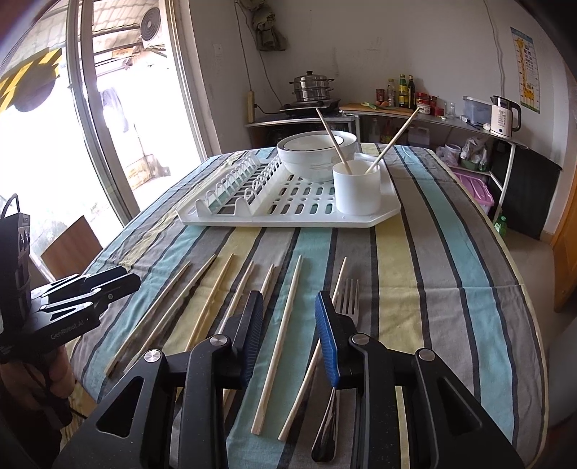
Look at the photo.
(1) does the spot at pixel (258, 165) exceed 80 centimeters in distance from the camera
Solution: Nope.
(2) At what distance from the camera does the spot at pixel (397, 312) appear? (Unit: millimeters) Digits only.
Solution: 186
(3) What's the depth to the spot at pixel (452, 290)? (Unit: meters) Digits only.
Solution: 0.187
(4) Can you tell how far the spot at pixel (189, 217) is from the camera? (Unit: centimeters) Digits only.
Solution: 36.8
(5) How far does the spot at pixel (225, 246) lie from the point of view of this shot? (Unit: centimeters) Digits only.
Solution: 30.4
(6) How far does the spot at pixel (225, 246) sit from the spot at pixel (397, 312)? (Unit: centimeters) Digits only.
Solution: 23.4
